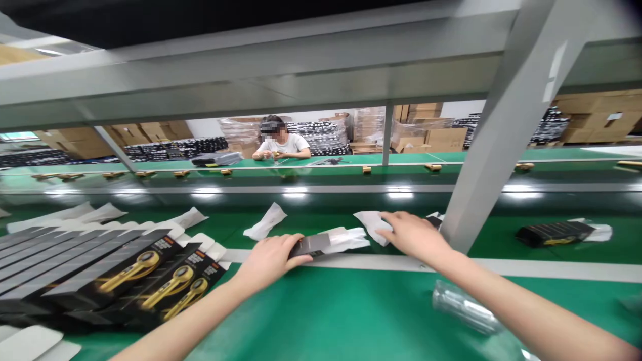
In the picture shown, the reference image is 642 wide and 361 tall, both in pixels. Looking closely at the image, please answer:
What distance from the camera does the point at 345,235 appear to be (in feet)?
1.090

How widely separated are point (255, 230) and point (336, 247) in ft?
0.795

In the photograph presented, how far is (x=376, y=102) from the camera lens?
853 mm

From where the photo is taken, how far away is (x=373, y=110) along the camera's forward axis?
450.3 cm

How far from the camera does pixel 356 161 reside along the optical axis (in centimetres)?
116.6

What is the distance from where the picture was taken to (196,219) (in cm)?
59.1

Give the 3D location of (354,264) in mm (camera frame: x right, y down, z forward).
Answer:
(69, 229, 324)

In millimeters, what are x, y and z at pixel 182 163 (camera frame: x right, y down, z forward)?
(-1118, -185, 1439)

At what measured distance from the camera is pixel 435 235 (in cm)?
23.4

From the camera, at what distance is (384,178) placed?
1.138 m

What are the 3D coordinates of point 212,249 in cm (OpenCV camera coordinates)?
(-25.2, 21.6, 41.1)

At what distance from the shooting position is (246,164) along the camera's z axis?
147.2cm

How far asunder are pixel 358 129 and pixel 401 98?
4.222m

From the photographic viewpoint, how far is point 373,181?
47.51 inches

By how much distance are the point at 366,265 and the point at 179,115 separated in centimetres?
141.2
